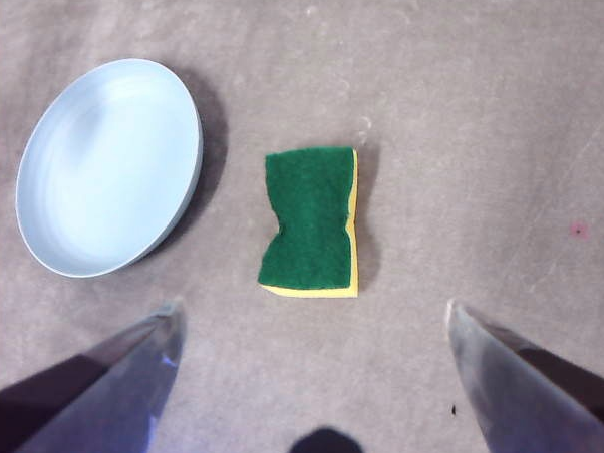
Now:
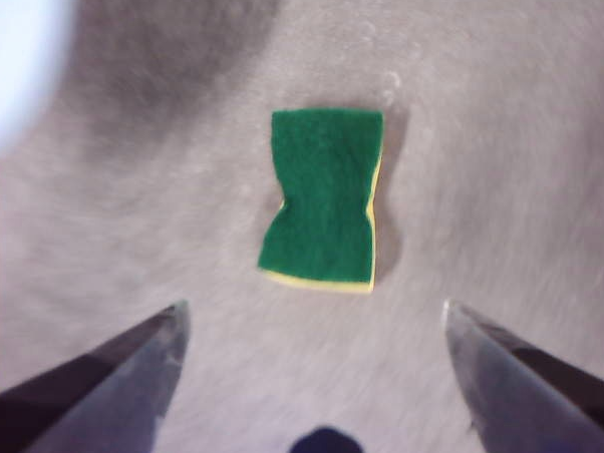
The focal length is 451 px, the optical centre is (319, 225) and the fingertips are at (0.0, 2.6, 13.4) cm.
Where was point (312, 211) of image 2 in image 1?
[300, 232]
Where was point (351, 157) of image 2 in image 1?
[329, 185]
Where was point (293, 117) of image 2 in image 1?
[281, 158]
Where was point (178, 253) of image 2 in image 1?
[197, 281]
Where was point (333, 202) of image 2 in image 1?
[316, 222]
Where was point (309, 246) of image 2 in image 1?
[298, 260]
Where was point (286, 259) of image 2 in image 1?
[280, 272]
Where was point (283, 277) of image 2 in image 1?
[279, 288]
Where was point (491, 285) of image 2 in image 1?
[458, 283]
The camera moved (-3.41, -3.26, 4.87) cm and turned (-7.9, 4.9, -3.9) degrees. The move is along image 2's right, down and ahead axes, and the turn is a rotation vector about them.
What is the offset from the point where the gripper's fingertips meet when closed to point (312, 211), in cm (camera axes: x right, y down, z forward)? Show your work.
Same point in image 1: (300, 232)
Lens distortion: small
Without the rotation = (300, 232) rotated by (7.9, -4.9, 3.9) degrees = (262, 167)
Parallax in x = 262 − 312 = -50 px
Pixels from centre = 262 − 319 = -57 px
Depth = (focal length × move right − pixels from centre × move ahead) ÷ parallax = (451 × (-3.41) − (-57) × 4.87) ÷ (-50) = (-1537.91 − (-277.59)) ÷ (-50) = -1260.32 ÷ (-50) = 25.2 cm
Right of the camera = (x − centre x) × depth ÷ focal length = (312 − 319) × 25.2 ÷ 451 = -0.4 cm
Down from the camera = (y − centre y) × depth ÷ focal length = (211 − 225) × 25.2 ÷ 451 = -0.8 cm
Offset = (right, down, depth) − fingertips = (-0.4, -0.8, 25.2) − (0.0, 2.6, 13.4) = (-0.4, -3.4, 11.8) cm
If I closed now, would that point be between the fingertips? no
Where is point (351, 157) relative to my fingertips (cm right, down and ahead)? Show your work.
Same point in image 1: (329, 185)
Lens distortion: small
Without the rotation = (329, 185) rotated by (7.9, -4.9, 3.9) degrees = (295, 121)
Parallax in x = 295 − 351 = -56 px
Pixels from centre = 295 − 319 = -24 px
Depth = (focal length × move right − pixels from centre × move ahead) ÷ parallax = (451 × (-3.41) − (-24) × 4.87) ÷ (-56) = (-1537.91 − (-116.88)) ÷ (-56) = -1421.03 ÷ (-56) = 25.4 cm
Right of the camera = (x − centre x) × depth ÷ focal length = (351 − 319) × 25.4 ÷ 451 = 1.8 cm
Down from the camera = (y − centre y) × depth ÷ focal length = (157 − 225) × 25.4 ÷ 451 = -3.8 cm
Offset = (right, down, depth) − fingertips = (1.8, -3.8, 25.4) − (0.0, 2.6, 13.4) = (1.8, -6.4, 12.0) cm
If I closed now, would that point be between the fingertips? no
